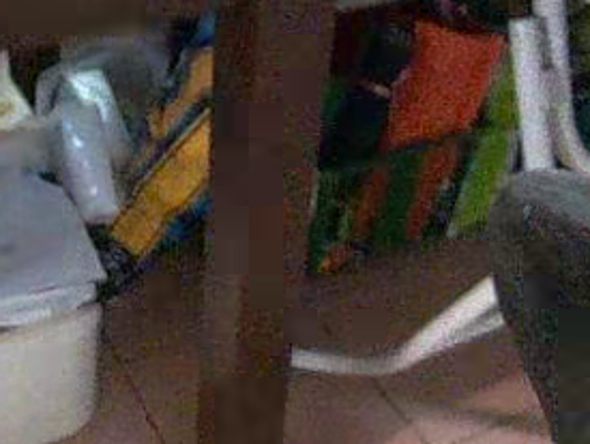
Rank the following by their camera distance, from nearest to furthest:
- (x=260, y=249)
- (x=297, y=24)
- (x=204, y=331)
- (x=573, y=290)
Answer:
(x=573, y=290) → (x=297, y=24) → (x=260, y=249) → (x=204, y=331)

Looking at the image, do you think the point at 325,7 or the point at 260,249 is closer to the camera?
the point at 325,7

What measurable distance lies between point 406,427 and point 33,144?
55.8 centimetres

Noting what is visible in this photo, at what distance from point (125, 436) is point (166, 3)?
652 mm

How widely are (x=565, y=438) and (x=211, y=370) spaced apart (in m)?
0.745

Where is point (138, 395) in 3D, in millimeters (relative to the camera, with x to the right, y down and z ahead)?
(-194, 213, 1082)

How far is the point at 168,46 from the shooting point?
1.129m

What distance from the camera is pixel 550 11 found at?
80.1 cm

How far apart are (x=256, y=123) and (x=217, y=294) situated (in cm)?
19.5

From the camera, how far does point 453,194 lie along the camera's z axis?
1.237 m

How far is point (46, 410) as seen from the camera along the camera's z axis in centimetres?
97.7

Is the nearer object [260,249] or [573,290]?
[573,290]

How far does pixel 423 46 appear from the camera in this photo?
1077 mm

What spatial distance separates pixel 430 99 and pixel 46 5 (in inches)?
28.14

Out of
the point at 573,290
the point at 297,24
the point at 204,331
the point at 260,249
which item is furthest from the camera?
the point at 204,331

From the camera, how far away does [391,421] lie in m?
1.101

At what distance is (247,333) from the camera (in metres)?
0.756

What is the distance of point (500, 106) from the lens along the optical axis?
119.8 cm

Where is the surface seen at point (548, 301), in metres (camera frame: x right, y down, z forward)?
(0.025, 0.008, 0.095)

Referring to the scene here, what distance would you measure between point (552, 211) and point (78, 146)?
0.968m

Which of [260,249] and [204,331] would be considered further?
[204,331]

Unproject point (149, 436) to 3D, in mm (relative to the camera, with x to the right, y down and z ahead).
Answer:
(-172, 251, 1037)

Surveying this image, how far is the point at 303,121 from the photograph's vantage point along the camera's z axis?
0.639 metres
